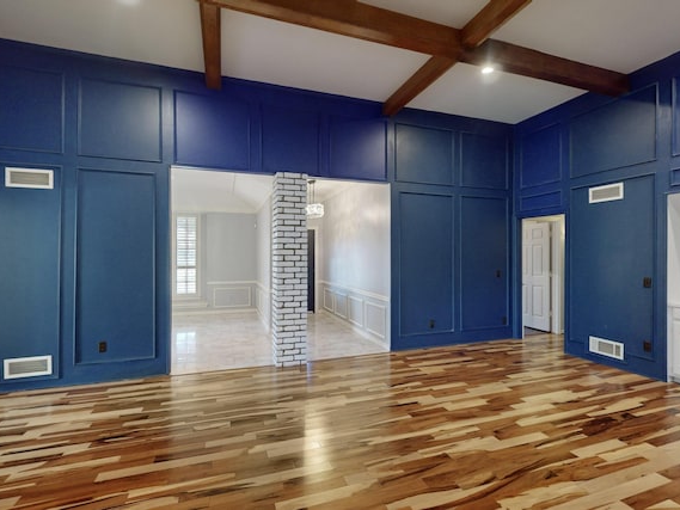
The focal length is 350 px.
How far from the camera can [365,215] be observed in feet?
20.0

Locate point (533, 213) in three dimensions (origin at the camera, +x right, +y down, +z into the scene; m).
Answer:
(3.00, -0.65, 5.48)

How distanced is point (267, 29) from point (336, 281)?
5295 millimetres

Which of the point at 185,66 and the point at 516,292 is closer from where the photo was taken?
the point at 185,66

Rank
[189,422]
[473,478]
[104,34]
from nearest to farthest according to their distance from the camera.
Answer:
[473,478] < [189,422] < [104,34]

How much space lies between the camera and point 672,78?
3.82 meters

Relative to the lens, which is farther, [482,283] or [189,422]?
[482,283]

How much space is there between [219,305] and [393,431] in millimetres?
7150

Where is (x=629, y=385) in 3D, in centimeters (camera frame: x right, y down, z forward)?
(307, 138, 376)

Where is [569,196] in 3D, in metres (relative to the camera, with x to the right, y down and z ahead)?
(3.19, -0.81, 4.92)

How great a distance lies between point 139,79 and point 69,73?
2.14ft

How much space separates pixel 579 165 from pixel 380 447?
454 centimetres

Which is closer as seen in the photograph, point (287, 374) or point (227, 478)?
point (227, 478)

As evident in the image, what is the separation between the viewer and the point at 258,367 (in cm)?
436

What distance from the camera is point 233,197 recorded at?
8207 mm

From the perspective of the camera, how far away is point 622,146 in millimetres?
4303

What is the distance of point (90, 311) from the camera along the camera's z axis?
12.6ft

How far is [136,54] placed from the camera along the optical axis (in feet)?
12.5

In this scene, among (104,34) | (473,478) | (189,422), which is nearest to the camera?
(473,478)

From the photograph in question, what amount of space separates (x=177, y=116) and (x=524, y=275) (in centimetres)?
627

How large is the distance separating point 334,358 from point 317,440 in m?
2.11

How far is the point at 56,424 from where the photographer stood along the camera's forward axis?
2.89 meters

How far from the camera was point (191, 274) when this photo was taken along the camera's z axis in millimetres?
9092
